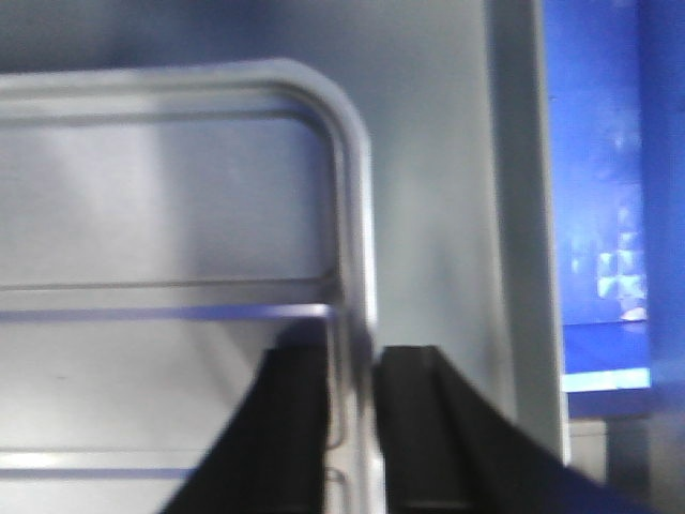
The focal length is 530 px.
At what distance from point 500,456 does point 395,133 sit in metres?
0.092

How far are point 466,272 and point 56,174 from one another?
0.104m

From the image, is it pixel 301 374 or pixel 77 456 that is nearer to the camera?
pixel 301 374

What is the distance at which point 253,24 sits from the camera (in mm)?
138

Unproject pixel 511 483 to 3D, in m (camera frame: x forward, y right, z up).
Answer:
(0.064, 0.020, -0.030)

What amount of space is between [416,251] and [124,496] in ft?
0.308

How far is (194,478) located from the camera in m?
0.067

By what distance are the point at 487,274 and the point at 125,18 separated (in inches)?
4.64

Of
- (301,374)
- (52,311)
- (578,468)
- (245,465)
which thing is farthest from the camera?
(578,468)

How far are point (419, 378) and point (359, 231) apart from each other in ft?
0.100

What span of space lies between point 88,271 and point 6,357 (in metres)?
0.028

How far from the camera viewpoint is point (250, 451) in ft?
0.240

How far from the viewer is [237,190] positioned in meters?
0.109

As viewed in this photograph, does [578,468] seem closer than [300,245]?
No

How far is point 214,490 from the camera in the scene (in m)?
0.064

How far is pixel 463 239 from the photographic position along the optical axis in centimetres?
14.7

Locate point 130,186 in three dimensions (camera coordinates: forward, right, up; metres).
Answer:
(0.110, -0.044, 0.011)

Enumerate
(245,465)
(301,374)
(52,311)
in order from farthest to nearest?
(52,311) > (301,374) > (245,465)

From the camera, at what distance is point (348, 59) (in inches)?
5.51

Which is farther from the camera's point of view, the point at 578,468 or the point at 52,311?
the point at 578,468

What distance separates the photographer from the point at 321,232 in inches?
4.31

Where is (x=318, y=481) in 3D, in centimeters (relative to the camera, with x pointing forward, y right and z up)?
(7.0, -0.3, -3.2)

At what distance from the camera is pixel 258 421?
0.264 feet
